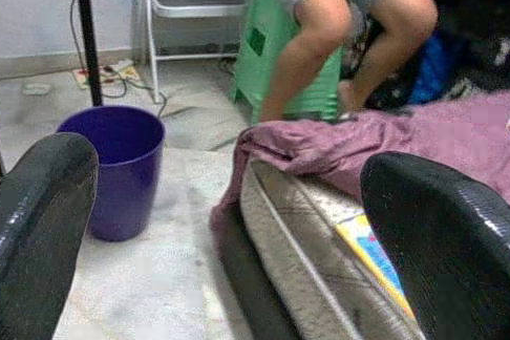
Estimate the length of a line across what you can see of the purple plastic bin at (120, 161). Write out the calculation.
Physical span: about 33.3 cm
Edge pixels: (104, 106), (142, 230)
Span in the image = sqrt((142 - 104)^2 + (230 - 106)^2) = 130 px
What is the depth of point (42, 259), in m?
0.069
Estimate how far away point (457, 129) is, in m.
0.870
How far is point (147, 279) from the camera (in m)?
1.005
